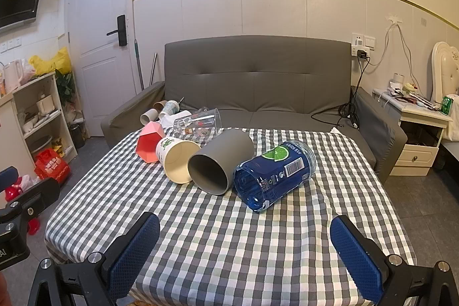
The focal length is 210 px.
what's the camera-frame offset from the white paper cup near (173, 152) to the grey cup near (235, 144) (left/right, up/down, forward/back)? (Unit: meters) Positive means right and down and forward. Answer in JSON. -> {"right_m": 0.095, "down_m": -0.011, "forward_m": 0.011}
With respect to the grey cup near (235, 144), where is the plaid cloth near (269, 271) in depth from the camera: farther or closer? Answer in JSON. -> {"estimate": "closer"}
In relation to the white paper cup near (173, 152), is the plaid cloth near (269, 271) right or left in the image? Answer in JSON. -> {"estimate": "right"}
